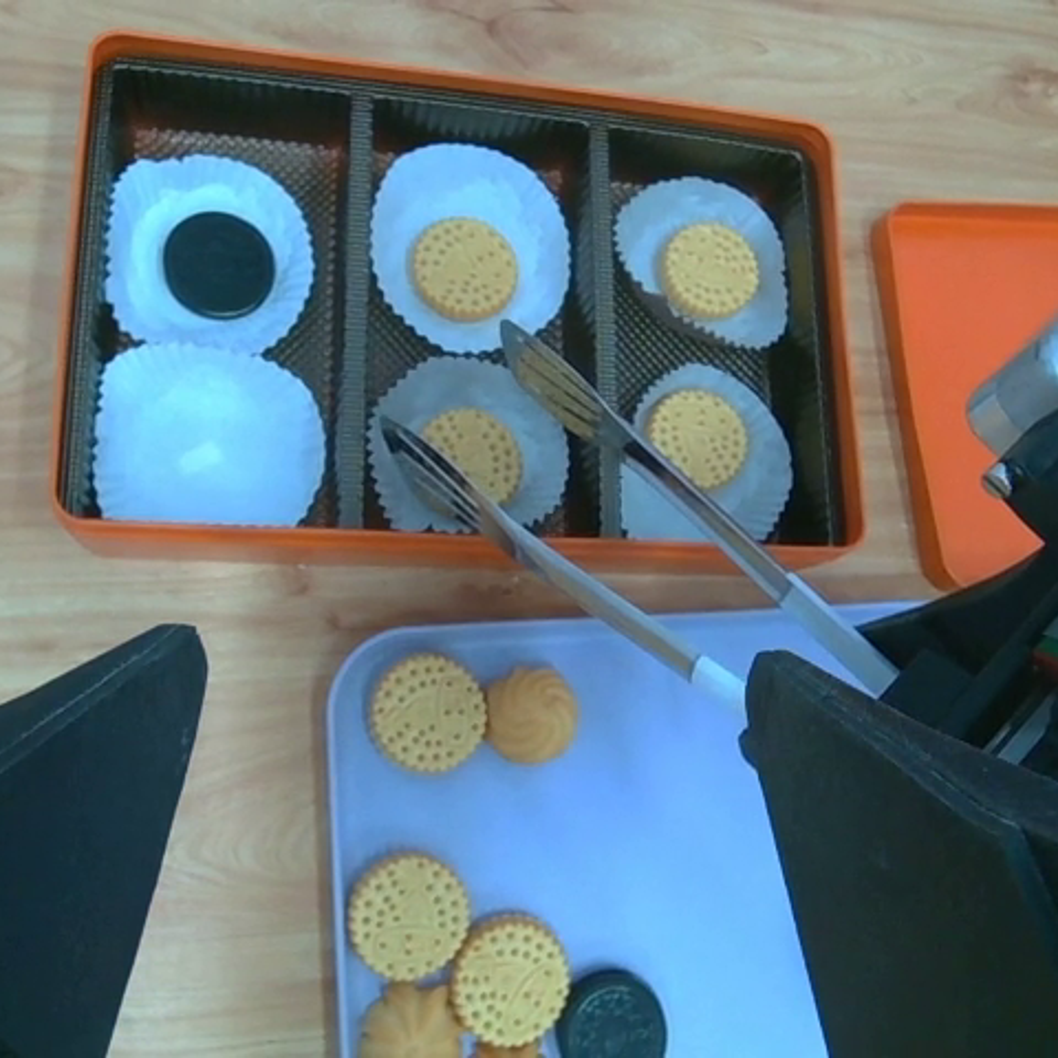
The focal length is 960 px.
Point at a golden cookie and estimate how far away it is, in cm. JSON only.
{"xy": [461, 263], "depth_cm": 42.3}
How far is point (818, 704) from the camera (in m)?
0.118
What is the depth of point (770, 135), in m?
0.431
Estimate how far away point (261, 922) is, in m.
0.371
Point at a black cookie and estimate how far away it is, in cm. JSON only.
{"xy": [611, 1019], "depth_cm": 37.7}
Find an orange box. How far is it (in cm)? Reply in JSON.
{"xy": [318, 120], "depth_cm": 40.7}
